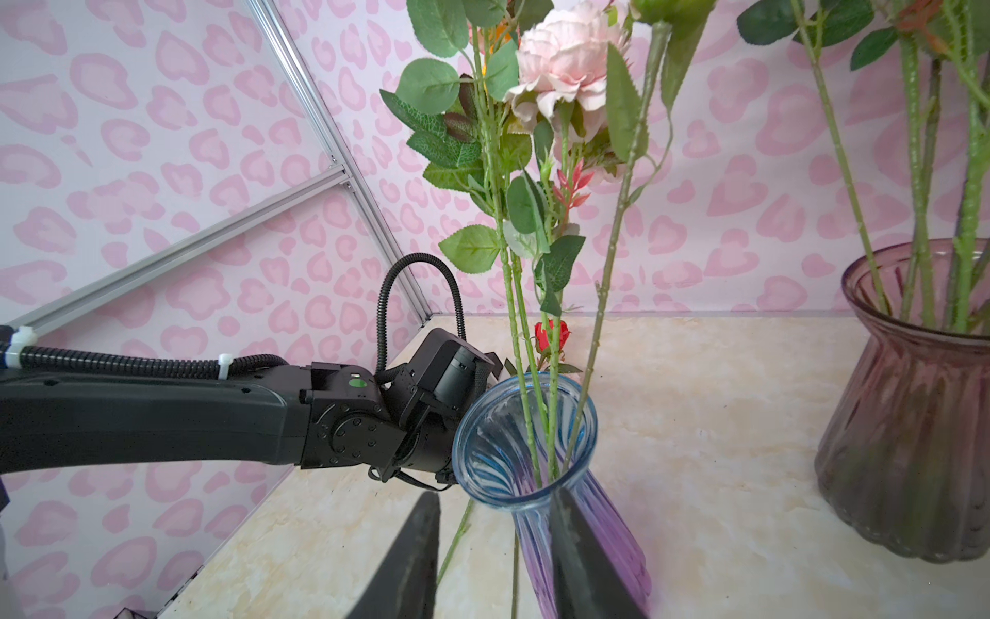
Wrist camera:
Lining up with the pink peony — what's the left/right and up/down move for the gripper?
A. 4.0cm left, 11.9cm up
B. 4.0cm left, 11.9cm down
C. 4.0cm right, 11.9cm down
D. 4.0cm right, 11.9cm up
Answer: D.
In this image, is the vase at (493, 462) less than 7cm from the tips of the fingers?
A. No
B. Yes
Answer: A.
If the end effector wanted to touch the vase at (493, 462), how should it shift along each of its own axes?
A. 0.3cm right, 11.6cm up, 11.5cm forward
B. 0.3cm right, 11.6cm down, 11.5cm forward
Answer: B.
